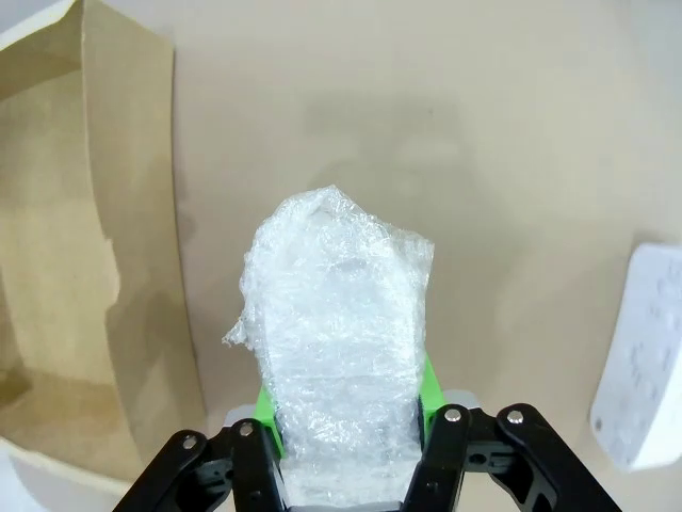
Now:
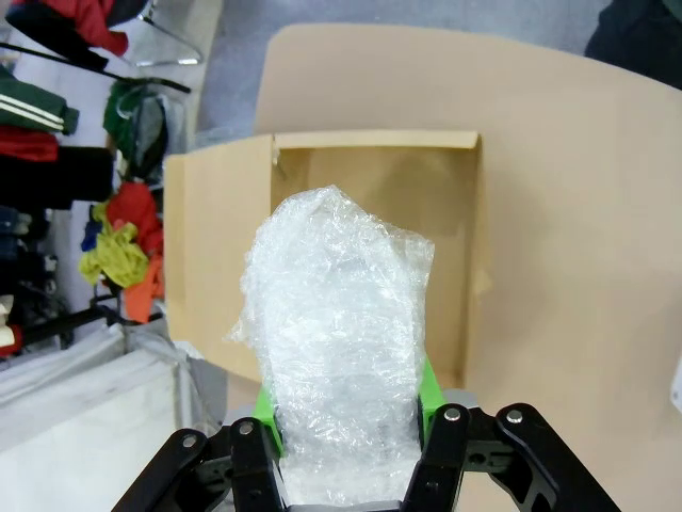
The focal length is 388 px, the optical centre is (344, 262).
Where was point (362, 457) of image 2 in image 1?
moved
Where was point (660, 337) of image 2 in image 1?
[564, 334]
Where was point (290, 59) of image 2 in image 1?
out of view
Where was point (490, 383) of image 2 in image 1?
hidden
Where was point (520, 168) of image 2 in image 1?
[245, 51]
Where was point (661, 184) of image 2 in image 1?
[540, 54]
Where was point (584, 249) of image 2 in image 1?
[384, 181]
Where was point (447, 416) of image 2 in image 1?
on the gripper
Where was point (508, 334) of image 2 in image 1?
hidden
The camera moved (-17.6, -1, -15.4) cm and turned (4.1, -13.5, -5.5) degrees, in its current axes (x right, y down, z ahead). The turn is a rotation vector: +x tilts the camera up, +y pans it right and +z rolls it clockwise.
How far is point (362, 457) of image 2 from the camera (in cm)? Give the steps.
Same point in image 1: it moved, so can't triangulate
Depth by eye ≈ 11.5 cm
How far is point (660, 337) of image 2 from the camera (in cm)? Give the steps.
Same point in image 1: (564, 334)
Lens distortion: too large to triangulate
Depth by eye ≈ 32.4 cm
